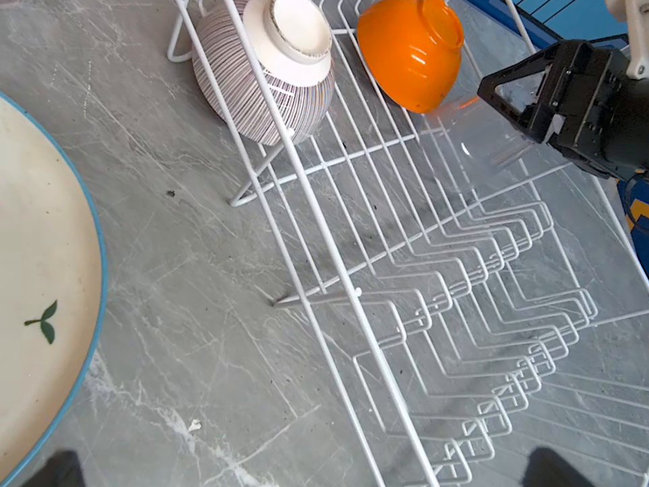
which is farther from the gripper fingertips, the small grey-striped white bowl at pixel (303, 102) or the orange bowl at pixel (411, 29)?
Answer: The orange bowl
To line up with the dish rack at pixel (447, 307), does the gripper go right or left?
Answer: Right
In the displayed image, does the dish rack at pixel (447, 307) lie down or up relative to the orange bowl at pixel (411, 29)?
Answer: Down
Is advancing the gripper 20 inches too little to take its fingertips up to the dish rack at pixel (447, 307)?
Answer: No
